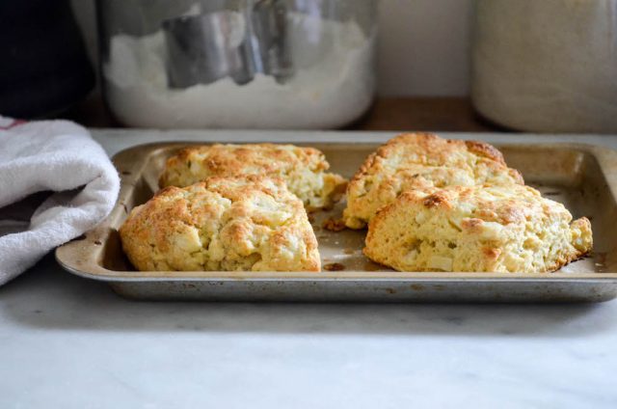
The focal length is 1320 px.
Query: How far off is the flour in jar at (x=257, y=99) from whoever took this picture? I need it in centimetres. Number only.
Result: 81
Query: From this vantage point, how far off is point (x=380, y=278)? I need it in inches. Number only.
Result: 24
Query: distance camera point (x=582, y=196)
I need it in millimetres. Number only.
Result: 741
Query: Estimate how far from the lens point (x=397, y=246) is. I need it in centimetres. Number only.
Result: 66
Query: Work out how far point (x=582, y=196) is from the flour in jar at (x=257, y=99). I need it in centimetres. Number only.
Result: 21
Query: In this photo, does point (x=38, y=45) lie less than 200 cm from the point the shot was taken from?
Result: Yes.
